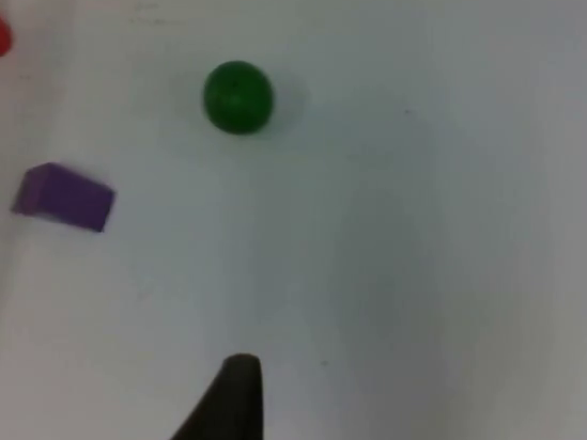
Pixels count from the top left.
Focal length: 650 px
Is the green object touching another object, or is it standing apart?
The green object is standing apart from the other objects.
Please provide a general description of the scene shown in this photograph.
The photograph shows a pale, mostly bare surface with a round green object near the top and a purple block at the left. Part of a red object is visible at the upper left edge. A dark shape, probably part of the gripper, enters from the bottom.
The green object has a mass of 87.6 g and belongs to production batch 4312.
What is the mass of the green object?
87.6 g
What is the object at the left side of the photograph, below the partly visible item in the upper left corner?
A purple block
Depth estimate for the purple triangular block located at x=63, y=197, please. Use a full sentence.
The purple triangular block located at x=63, y=197 lies at roughly 38.0 centimetres from the camera.
